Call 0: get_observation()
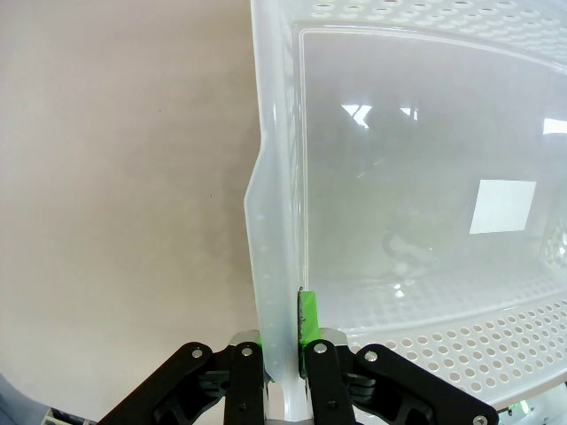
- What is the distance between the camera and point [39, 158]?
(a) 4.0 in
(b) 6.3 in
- b
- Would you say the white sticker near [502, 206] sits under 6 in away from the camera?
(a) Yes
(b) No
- b
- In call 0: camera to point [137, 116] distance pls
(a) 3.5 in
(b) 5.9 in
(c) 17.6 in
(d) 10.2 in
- b
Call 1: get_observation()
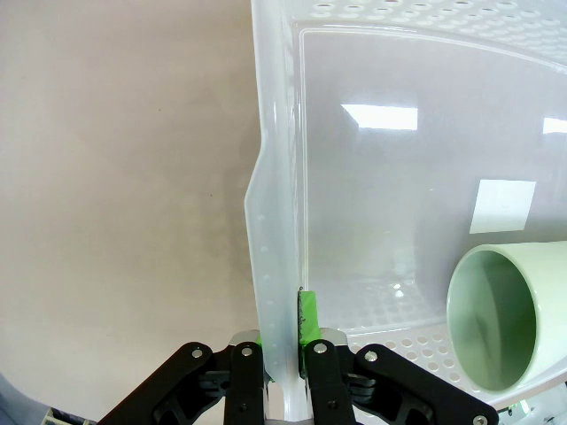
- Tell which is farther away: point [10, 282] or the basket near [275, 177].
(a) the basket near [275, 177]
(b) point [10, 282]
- b
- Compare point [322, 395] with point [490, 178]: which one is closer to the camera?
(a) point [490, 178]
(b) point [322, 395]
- b
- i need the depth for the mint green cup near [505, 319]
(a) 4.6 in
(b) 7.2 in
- b
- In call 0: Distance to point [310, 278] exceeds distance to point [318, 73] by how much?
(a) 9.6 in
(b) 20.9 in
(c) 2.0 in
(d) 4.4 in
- c
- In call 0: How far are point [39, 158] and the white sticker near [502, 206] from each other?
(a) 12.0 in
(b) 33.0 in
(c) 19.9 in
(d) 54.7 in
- a
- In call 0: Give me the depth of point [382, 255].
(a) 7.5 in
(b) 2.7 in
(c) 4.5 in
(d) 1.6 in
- a
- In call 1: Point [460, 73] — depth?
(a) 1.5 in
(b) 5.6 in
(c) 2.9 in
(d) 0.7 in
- b
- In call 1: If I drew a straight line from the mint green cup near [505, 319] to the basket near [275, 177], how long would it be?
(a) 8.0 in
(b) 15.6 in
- a
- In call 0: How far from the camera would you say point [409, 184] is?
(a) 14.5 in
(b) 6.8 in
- b
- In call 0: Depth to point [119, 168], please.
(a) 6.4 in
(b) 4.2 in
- a
